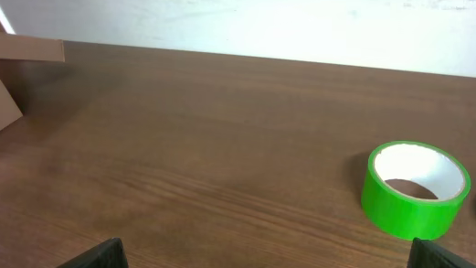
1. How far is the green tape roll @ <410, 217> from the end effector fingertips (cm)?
20.5
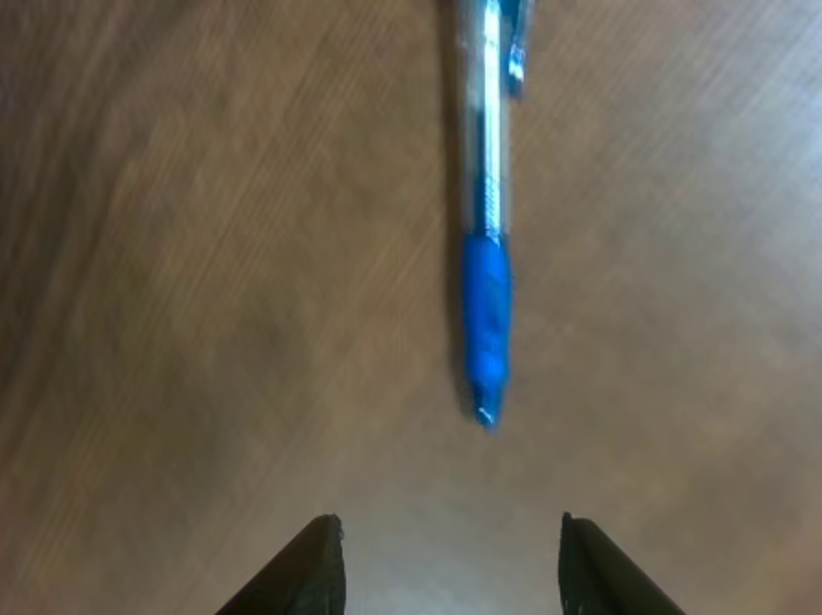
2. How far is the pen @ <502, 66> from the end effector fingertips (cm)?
11.1
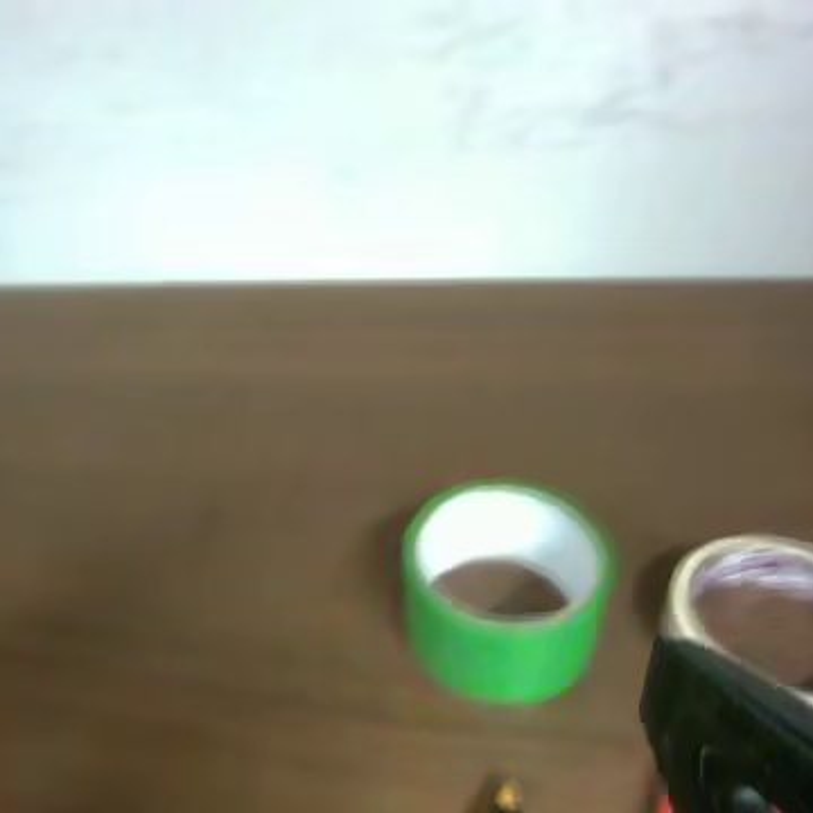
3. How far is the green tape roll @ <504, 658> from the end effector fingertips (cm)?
23.5
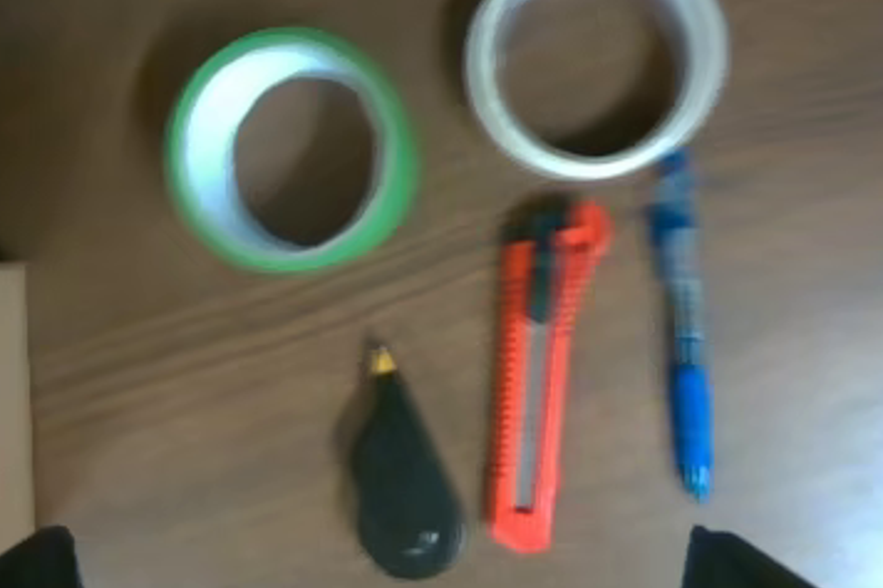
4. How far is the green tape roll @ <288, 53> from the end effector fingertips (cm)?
24.5
